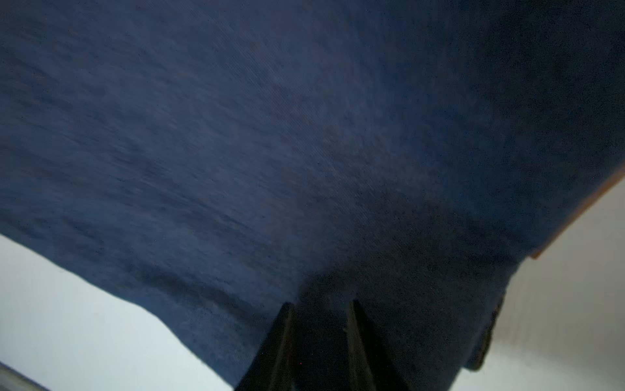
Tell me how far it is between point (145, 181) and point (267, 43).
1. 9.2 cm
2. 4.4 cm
1
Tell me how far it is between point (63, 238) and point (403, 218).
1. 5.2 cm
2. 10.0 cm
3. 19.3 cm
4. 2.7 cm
3
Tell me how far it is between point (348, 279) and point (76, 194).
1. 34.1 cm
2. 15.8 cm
2
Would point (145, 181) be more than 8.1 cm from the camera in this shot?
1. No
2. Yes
2
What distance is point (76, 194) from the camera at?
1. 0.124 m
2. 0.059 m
1
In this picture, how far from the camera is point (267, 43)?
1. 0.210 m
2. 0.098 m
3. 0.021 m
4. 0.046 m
2
